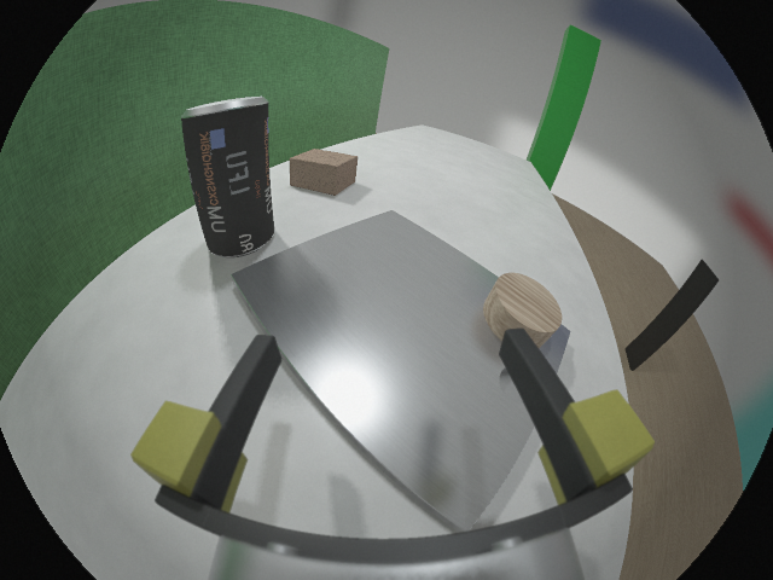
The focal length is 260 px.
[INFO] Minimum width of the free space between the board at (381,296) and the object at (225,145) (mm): 25
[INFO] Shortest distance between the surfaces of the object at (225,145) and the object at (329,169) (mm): 87
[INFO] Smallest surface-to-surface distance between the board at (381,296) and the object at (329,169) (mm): 77
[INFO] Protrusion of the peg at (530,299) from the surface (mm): 21
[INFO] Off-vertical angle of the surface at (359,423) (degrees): 90
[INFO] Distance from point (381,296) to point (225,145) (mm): 143
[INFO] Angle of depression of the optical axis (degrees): 44
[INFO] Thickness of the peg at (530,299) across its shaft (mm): 55
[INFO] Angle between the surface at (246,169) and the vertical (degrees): 0
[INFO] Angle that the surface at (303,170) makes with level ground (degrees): 90
